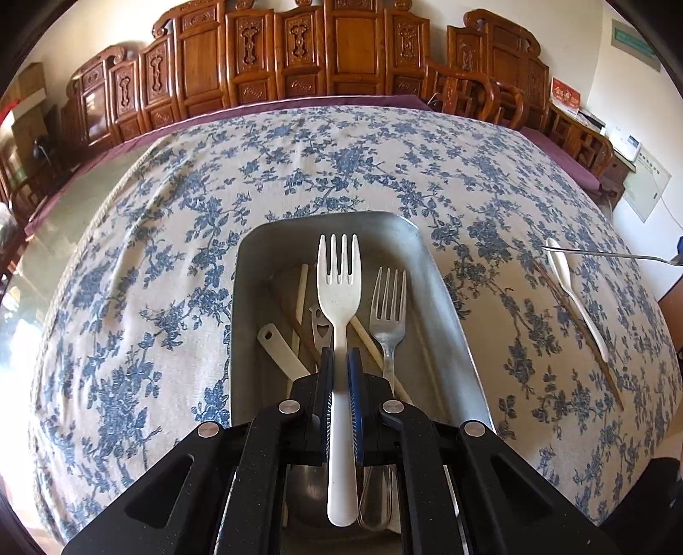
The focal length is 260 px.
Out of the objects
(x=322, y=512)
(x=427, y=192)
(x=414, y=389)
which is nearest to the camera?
(x=322, y=512)

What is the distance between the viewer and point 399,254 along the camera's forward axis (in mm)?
200

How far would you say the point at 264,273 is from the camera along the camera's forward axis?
19.5 cm

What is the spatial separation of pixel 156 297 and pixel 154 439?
12.8 cm

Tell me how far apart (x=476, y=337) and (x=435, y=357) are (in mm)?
46

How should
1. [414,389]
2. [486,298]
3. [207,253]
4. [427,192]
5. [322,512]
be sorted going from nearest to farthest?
[322,512] → [414,389] → [486,298] → [207,253] → [427,192]

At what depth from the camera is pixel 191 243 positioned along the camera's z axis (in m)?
0.238

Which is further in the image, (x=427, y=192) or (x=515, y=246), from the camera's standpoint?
(x=427, y=192)

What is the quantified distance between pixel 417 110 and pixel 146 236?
0.614 m

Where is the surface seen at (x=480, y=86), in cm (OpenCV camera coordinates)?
(45.1, -66.3, 56.5)

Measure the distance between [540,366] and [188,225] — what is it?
1.238ft

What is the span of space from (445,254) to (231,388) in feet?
0.689

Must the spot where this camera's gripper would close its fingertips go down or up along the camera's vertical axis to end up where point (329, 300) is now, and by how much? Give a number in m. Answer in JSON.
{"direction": "up", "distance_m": 0.029}

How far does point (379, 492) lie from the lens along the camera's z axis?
0.124 m

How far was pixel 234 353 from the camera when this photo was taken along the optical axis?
0.125 meters

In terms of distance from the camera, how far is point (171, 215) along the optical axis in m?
0.267

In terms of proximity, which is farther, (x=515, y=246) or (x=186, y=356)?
(x=515, y=246)

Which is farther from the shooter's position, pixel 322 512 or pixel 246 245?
pixel 246 245

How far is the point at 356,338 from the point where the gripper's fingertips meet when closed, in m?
0.052

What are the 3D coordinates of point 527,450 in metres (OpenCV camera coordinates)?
(0.138, 0.118, 0.130)

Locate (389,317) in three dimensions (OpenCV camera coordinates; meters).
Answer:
(0.035, 0.020, 0.190)

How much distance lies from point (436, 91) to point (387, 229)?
1.109m

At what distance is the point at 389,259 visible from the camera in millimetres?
210

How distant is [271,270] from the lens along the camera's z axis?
0.201 meters

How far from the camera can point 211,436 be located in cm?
6.4

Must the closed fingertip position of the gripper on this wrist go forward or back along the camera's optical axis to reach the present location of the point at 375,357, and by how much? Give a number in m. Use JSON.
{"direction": "forward", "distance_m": 0.041}

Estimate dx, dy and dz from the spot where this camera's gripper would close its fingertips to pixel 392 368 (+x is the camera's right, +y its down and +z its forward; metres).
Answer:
(0.034, 0.017, 0.036)
